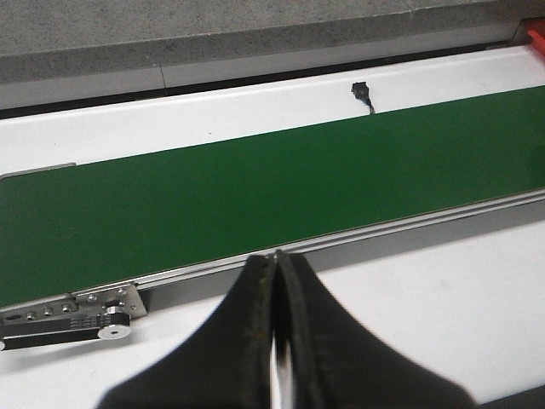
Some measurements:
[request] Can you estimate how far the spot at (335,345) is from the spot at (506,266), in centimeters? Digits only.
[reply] 45.3
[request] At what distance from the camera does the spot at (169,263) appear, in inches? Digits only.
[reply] 14.8
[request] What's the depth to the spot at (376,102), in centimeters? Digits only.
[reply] 62.4
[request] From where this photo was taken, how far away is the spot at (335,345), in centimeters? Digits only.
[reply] 7.2
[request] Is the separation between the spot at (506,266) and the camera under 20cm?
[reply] No
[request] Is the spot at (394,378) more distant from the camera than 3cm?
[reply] Yes
